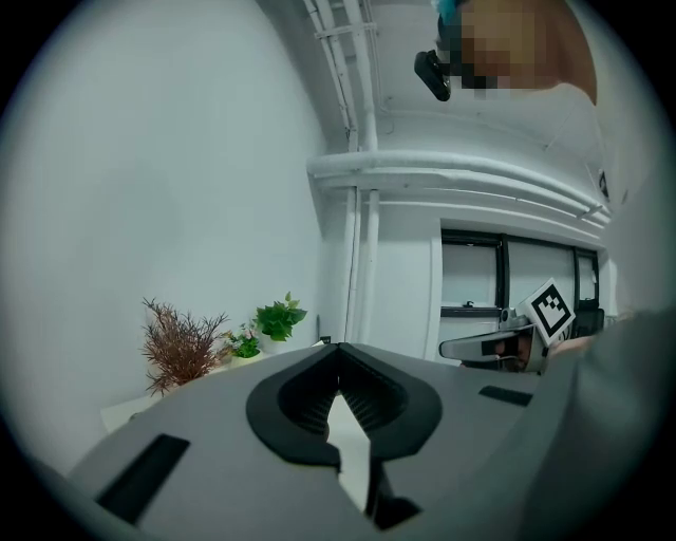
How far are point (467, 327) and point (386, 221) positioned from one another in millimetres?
1490

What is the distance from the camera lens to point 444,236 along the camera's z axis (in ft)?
5.114

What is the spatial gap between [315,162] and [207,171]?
89.7 cm

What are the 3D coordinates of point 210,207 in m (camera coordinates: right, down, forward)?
(-0.449, -0.218, 0.464)

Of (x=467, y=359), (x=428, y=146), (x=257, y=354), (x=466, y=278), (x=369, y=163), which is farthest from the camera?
(x=466, y=278)

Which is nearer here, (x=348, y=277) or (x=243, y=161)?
(x=243, y=161)

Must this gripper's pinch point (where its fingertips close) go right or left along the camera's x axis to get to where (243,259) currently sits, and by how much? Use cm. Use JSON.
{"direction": "left", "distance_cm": 41.7}

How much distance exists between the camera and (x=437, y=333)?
125.4cm

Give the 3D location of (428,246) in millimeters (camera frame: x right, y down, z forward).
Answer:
(851, -202, 1356)

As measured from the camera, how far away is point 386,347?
1.338 meters

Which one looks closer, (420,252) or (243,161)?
(243,161)

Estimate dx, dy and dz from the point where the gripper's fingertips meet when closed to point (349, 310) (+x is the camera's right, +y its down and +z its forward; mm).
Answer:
(95, 286, 1161)

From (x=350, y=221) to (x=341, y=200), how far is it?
42.1cm

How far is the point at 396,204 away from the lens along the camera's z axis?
1462 mm

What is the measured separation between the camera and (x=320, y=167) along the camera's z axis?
1.124m

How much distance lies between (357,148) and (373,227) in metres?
0.854

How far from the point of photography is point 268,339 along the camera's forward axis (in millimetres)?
686

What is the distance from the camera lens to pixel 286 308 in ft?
2.260

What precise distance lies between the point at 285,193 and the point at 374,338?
4.471 feet

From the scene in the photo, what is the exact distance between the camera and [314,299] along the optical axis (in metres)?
1.454

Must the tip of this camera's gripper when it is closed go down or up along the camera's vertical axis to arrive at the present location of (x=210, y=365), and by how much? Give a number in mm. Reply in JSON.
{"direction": "down", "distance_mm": 191}

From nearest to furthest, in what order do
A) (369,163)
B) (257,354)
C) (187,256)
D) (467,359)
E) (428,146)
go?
(467,359) → (187,256) → (257,354) → (369,163) → (428,146)

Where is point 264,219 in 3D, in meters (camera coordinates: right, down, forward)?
(-0.369, -0.253, 0.762)

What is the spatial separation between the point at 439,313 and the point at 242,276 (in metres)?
1.531

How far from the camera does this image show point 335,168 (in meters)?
1.117

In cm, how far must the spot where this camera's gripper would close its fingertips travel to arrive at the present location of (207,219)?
62.1

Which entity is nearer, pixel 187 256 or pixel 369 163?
pixel 187 256
